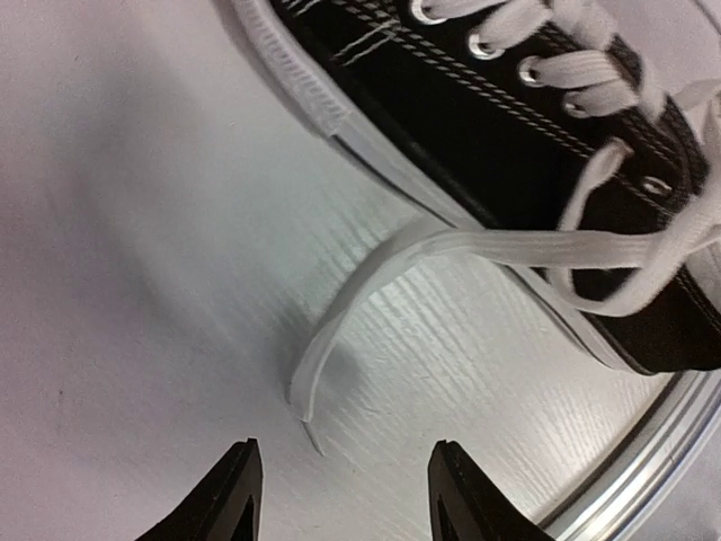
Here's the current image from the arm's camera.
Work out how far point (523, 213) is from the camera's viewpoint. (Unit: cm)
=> 10.1cm.
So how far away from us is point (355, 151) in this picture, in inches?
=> 4.5in.
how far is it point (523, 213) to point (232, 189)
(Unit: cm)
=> 8.6cm.
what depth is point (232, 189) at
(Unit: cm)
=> 11.1cm.
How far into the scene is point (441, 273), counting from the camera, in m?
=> 0.129m.
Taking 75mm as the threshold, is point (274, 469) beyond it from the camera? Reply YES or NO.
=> YES.
